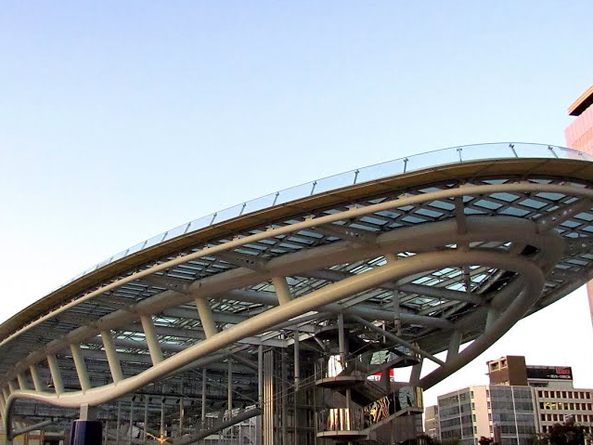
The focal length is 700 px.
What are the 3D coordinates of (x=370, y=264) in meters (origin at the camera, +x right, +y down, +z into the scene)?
(3.26, 1.88, 31.28)

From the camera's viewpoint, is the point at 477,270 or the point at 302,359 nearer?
the point at 477,270

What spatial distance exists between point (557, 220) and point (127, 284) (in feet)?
55.5

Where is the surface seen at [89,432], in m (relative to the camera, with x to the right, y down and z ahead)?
(-10.38, 10.55, 33.68)

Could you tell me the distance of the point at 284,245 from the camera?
26657 mm

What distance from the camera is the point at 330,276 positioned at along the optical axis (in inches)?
1184

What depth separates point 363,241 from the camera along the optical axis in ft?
82.6

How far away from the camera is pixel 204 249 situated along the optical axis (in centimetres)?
2591

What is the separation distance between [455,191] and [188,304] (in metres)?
17.8

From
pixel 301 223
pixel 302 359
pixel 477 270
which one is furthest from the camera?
pixel 302 359

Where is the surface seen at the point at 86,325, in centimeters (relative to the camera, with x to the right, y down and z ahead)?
(-1090, 535, 3523)

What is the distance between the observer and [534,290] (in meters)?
30.2

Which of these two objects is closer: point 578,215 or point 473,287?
point 578,215

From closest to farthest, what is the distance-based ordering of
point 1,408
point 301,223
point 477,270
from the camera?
point 301,223
point 477,270
point 1,408

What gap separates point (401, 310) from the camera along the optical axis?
38019 millimetres

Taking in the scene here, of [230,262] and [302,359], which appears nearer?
[230,262]

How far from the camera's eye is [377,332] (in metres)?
38.5

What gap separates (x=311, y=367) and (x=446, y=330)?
32.9 ft

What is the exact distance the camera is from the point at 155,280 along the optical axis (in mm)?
28954

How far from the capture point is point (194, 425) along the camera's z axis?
5924cm

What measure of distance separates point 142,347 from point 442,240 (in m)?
26.2

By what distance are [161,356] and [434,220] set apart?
13.9 metres

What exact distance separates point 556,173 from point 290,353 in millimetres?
25469
